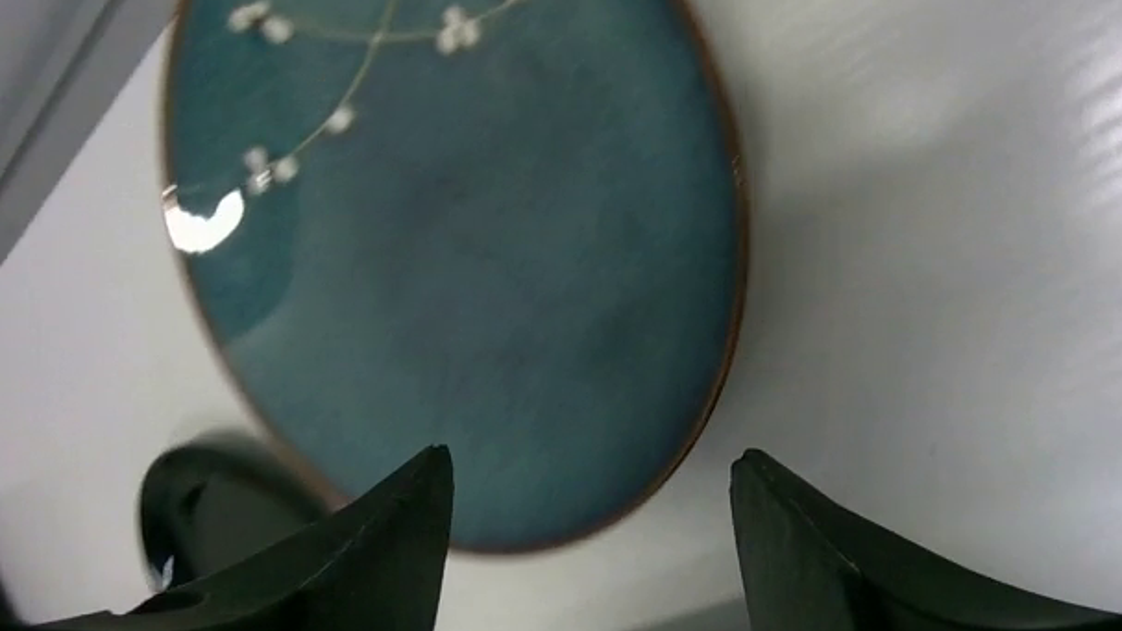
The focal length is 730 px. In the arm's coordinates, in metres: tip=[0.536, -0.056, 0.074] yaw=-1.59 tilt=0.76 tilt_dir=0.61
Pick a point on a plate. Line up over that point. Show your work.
Plate: at (457, 213)
Where the gripper would land: (720, 368)
Offset right in the picture ~ -0.095 m
Offset up in the picture ~ 0.042 m
Picture right, in the arm's axes = (cos(yaw), sin(yaw)) = (cos(-1.59), sin(-1.59)) = (-0.019, -1.000)
Picture up, in the arm's axes = (-sin(yaw), cos(yaw)) = (1.000, -0.019)
Move = offset right * picture right + offset up * picture up = -0.095 * (-0.019, -1.000) + 0.042 * (1.000, -0.019) = (0.044, 0.094) m
Goal = tip + move = (0.536, -0.056) + (0.044, 0.094) = (0.580, 0.038) m
Length of the move = sqrt(0.044**2 + 0.094**2) = 0.104 m
Lined up to begin with (within 0.02 m)? 0.104 >= 0.02, so no
